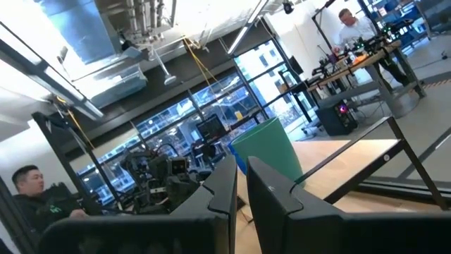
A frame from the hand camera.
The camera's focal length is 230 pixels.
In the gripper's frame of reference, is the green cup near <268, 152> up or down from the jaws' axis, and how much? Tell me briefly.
Go 8.1 centimetres down.
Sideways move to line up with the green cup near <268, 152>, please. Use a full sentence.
The arm's lateral step to align the jaws with the green cup near <268, 152> is 4.6 centimetres to the right.
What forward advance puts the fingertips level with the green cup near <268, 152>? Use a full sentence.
In the pointing direction, the distance still to close between the jaws and the green cup near <268, 152> is 17.1 centimetres.
